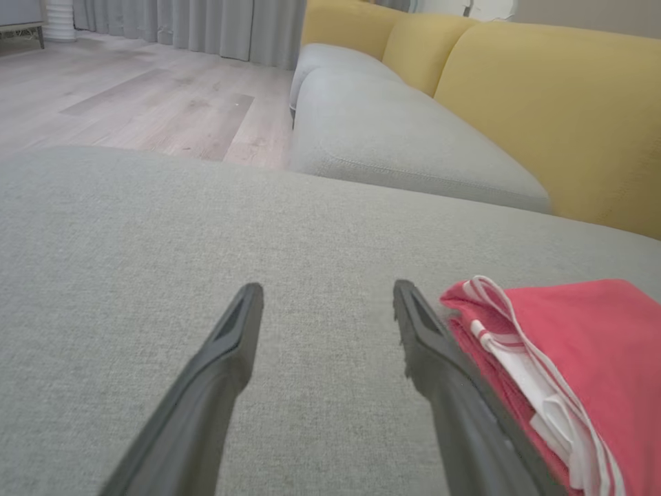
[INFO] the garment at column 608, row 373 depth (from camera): 20.0 centimetres.
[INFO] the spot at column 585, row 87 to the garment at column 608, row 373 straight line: 83.5 centimetres.
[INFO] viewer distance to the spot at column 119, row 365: 18.0 centimetres.
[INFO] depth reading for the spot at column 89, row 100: 157.4 centimetres.
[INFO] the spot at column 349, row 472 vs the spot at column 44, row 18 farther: The spot at column 44, row 18.
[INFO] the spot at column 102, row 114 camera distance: 147.0 centimetres.
